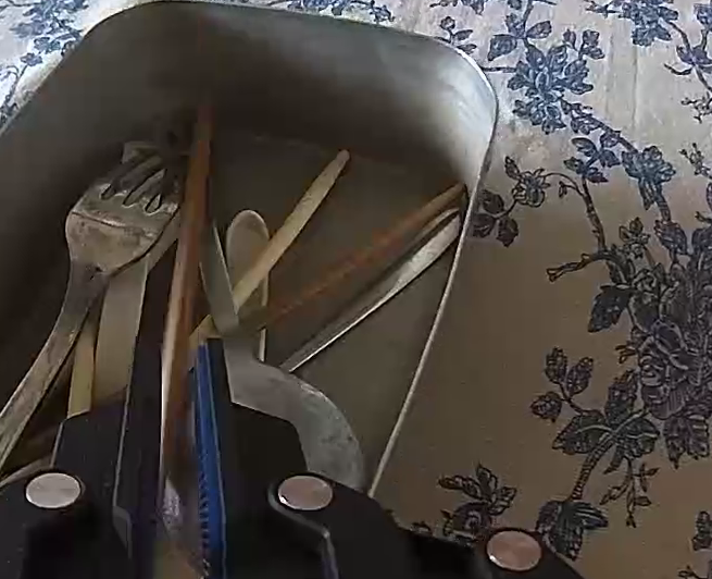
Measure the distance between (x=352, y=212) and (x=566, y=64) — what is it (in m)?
0.12

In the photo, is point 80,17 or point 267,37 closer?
point 267,37

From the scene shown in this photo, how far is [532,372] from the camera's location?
0.18m

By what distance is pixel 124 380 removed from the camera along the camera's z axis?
0.15 m

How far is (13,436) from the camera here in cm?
14.4

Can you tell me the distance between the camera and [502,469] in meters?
0.17

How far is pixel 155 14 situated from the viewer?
7.32 inches

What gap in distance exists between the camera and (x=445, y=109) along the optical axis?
0.598 ft

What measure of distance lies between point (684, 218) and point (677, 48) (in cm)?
9.4

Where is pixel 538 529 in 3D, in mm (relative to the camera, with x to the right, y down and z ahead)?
(49, 60, 158)

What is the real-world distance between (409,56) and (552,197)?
0.07m

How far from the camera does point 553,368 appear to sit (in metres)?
0.18

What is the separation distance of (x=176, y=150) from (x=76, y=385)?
0.287 ft

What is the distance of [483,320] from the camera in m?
0.19

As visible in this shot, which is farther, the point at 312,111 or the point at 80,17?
the point at 80,17

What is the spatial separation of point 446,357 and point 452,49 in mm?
81

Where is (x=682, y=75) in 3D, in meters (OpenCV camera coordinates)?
(0.141, -0.080, 0.246)

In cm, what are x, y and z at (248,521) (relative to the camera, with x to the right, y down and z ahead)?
(-1.2, 3.0, 8.1)

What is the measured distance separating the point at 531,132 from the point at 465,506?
12.9 centimetres

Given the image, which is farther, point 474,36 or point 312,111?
point 474,36

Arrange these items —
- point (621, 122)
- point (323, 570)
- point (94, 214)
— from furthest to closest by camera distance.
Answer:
point (621, 122) > point (94, 214) > point (323, 570)

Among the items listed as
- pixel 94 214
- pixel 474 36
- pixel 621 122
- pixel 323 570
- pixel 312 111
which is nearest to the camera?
pixel 323 570

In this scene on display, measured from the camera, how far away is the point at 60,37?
26.1 centimetres
